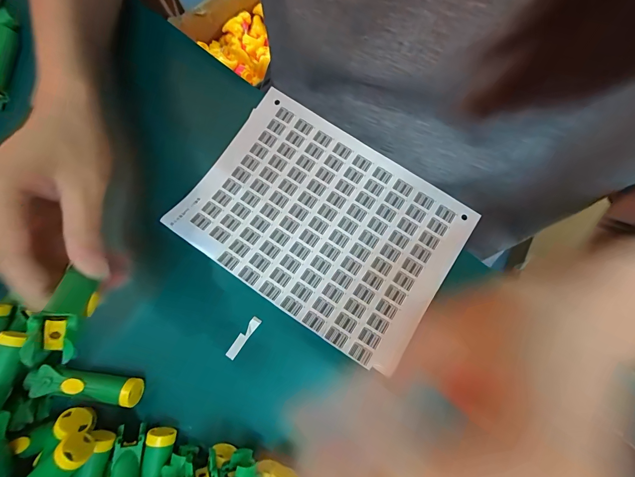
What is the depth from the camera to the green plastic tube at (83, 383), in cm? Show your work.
Edge pixels: (24, 379), (144, 391)
Actual span across the line of sight: about 9.0 cm
Span in the image = sqrt((144 - 24)^2 + (391 - 379)^2) = 121 px
Focal length: about 320 px
Distance = focal length * actual span / span in the image = 320 * 9.0 / 121 = 23.8 cm
